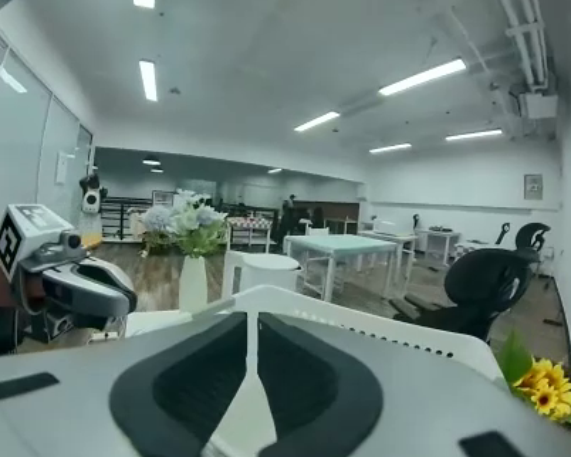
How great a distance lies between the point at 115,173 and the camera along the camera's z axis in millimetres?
4261

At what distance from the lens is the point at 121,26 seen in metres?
1.75

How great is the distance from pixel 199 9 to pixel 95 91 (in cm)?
295.9

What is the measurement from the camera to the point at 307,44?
8.863 feet

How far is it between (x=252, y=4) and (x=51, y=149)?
3.34 m

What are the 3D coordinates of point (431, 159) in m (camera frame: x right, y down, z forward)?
(4.090, -1.790, 5.362)

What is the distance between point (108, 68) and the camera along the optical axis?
2.57m

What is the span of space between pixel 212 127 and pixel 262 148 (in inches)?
53.20

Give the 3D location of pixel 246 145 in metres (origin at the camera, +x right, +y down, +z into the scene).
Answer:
(-0.928, -2.045, 4.969)

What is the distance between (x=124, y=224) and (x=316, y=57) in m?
5.31

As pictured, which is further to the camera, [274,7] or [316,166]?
[316,166]

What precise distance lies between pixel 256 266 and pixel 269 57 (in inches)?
155.29

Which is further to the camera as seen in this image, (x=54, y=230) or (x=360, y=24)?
(x=360, y=24)

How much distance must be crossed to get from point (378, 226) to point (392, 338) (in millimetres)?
3848

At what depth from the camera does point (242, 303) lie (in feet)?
1.10

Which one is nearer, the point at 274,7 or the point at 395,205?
the point at 274,7

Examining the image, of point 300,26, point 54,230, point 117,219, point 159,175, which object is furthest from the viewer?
point 159,175

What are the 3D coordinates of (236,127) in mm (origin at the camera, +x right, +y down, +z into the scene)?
(-1170, -2523, 4867)

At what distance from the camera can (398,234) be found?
3.58 m

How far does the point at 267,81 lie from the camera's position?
3757 mm

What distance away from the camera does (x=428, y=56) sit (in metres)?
2.57

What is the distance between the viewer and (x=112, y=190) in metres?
4.30

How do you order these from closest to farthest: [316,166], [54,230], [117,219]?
[54,230] → [117,219] → [316,166]
